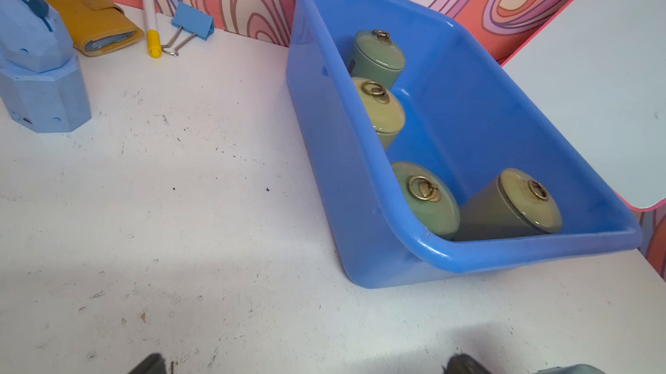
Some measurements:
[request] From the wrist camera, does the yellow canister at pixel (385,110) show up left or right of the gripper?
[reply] Right.
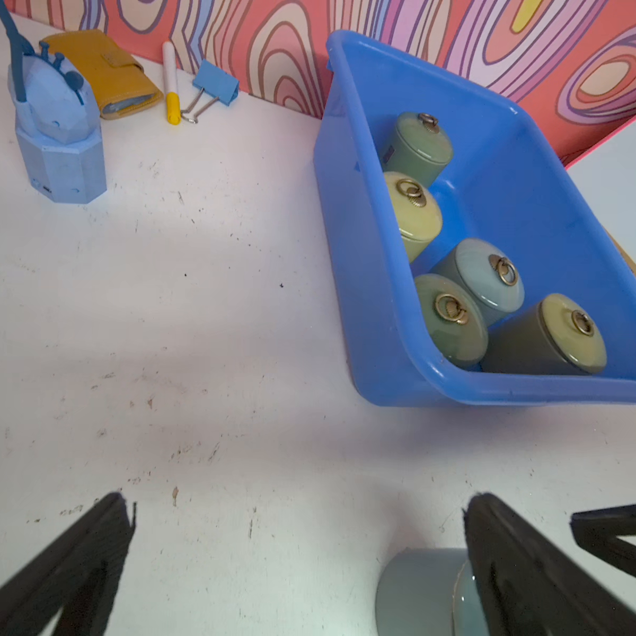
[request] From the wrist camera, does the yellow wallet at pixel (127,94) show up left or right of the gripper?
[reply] Left.
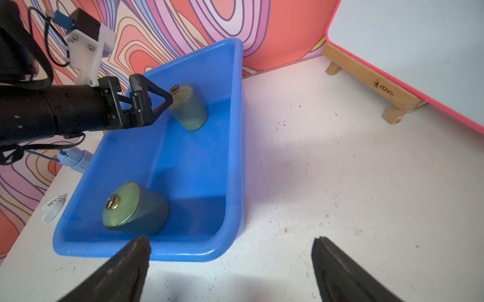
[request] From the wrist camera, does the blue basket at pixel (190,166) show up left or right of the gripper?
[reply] Left.
